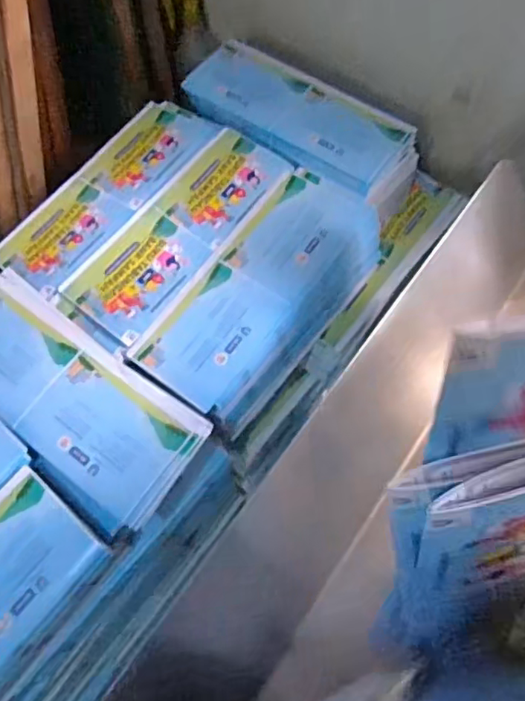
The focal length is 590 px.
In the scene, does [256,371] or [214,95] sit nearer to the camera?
[256,371]

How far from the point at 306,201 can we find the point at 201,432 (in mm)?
313

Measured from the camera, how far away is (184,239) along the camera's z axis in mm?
717

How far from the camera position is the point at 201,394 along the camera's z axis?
637mm

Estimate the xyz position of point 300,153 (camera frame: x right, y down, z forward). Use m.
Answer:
(0.049, -0.258, 0.755)

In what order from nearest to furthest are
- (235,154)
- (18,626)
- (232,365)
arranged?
(18,626) → (232,365) → (235,154)

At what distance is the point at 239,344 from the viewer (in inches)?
25.92

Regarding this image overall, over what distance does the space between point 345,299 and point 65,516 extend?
40.9 cm

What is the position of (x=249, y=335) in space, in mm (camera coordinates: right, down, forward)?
(-15, -17, 662)

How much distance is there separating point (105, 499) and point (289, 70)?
630 millimetres

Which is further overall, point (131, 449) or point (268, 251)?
point (268, 251)

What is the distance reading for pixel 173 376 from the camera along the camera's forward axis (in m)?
0.645

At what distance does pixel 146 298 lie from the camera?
691mm

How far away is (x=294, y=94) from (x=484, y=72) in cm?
25.1

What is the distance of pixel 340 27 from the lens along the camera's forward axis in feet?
2.548

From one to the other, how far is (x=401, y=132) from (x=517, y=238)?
0.916ft

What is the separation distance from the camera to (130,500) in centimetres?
58.2

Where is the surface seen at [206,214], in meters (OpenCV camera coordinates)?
(-0.071, -0.171, 0.730)

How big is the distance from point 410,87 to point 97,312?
518 millimetres

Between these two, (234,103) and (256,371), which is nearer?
(256,371)

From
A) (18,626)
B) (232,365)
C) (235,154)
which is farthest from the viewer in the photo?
(235,154)

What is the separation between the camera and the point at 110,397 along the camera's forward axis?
2.021 ft

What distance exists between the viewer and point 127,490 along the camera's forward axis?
1.913 feet
